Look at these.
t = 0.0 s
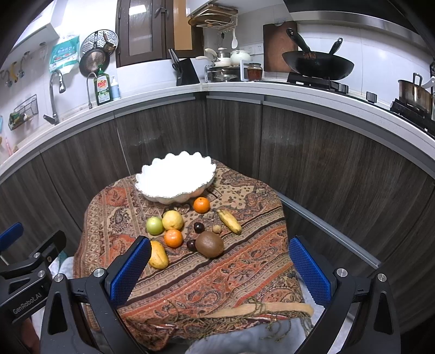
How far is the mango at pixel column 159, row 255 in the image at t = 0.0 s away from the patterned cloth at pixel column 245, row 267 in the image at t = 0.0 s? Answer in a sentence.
Between the mango at pixel column 159, row 255 in the image at t = 0.0 s and the patterned cloth at pixel column 245, row 267 in the image at t = 0.0 s, the distance is 7.5 inches.
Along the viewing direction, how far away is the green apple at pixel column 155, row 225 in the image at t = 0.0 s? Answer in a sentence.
Relative to the camera, the green apple at pixel column 155, row 225 in the image at t = 0.0 s sits at a depth of 15.9 inches.
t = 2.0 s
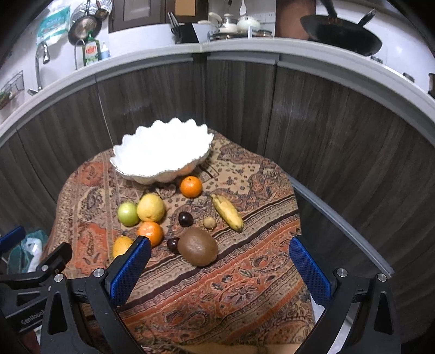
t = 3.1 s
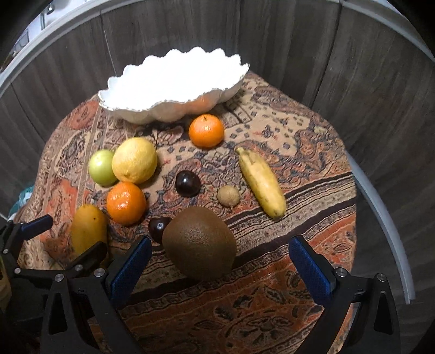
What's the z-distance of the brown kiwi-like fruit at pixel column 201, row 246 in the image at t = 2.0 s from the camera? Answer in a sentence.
The brown kiwi-like fruit at pixel column 201, row 246 in the image at t = 2.0 s sits 9.3 inches from the camera.
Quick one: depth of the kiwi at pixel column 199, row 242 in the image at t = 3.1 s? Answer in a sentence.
The kiwi at pixel column 199, row 242 in the image at t = 3.1 s has a depth from the camera of 4.6 inches.
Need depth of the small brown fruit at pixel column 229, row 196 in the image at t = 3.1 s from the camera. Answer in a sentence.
The small brown fruit at pixel column 229, row 196 in the image at t = 3.1 s appears at a camera distance of 6.6 inches.
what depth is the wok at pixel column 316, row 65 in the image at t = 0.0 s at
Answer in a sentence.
The wok at pixel column 316, row 65 in the image at t = 0.0 s lies at roughly 16.2 inches from the camera.
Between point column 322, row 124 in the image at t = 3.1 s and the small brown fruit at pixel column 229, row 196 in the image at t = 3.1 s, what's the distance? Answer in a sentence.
The vector from point column 322, row 124 in the image at t = 3.1 s to the small brown fruit at pixel column 229, row 196 in the image at t = 3.1 s has a length of 9.5 inches.
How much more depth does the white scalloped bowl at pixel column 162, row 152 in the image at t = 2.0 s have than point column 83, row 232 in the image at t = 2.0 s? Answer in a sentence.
From the camera, the white scalloped bowl at pixel column 162, row 152 in the image at t = 2.0 s is more distant than point column 83, row 232 in the image at t = 2.0 s by 8.3 inches.
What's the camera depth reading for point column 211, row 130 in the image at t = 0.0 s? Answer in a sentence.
By my estimate, point column 211, row 130 in the image at t = 0.0 s is 32.8 inches from the camera.
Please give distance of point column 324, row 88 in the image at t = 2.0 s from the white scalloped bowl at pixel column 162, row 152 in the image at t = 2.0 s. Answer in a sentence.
The segment joining point column 324, row 88 in the image at t = 2.0 s and the white scalloped bowl at pixel column 162, row 152 in the image at t = 2.0 s has a length of 18.6 inches.
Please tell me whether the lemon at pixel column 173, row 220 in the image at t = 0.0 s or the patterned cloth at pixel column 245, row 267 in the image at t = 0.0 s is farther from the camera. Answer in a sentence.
Given the lemon at pixel column 173, row 220 in the image at t = 0.0 s and the patterned cloth at pixel column 245, row 267 in the image at t = 0.0 s, the farther one from the lens is the lemon.
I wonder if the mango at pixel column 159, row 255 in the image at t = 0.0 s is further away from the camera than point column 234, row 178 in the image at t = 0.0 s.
no
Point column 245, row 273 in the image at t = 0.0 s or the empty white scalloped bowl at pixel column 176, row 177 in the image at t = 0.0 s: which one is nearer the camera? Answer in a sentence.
Out of point column 245, row 273 in the image at t = 0.0 s and the empty white scalloped bowl at pixel column 176, row 177 in the image at t = 0.0 s, closest to the camera is point column 245, row 273 in the image at t = 0.0 s.
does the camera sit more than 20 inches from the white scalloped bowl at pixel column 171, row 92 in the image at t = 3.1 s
no
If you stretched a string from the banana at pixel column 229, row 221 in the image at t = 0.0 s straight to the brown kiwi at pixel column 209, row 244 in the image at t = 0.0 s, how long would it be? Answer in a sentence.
Measured in 3D, the distance from the banana at pixel column 229, row 221 in the image at t = 0.0 s to the brown kiwi at pixel column 209, row 244 in the image at t = 0.0 s is 3.8 inches.
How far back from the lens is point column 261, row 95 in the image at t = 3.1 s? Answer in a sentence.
By my estimate, point column 261, row 95 in the image at t = 3.1 s is 11.6 inches from the camera.
